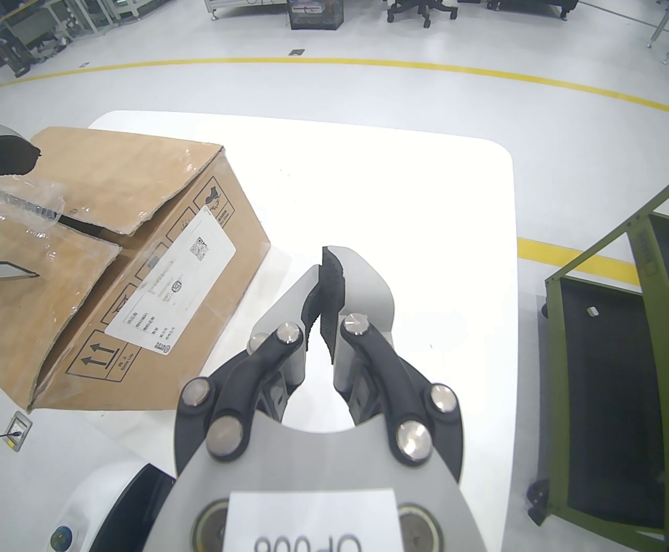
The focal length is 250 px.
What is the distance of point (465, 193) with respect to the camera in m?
0.378

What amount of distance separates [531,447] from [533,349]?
305mm

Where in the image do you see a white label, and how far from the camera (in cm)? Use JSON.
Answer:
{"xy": [166, 283], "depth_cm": 20.9}

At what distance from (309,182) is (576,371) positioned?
0.900 metres

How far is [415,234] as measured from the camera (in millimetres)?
352

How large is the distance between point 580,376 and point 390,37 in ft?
8.556

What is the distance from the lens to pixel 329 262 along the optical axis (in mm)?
117

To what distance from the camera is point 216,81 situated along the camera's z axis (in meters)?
1.883

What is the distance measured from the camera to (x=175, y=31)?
2561mm

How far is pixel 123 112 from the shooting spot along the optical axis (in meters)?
0.632

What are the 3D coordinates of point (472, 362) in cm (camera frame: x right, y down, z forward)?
(16.1, 10.7, 26.8)

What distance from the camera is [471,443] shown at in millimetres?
232

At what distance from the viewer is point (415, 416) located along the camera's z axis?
61 mm

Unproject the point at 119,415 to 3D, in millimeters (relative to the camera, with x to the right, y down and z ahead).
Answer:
(-242, 177, 279)

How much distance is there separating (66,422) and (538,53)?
3516mm

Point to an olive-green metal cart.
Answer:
(600,334)

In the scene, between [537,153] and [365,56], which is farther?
[365,56]

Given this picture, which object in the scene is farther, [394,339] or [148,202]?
[394,339]
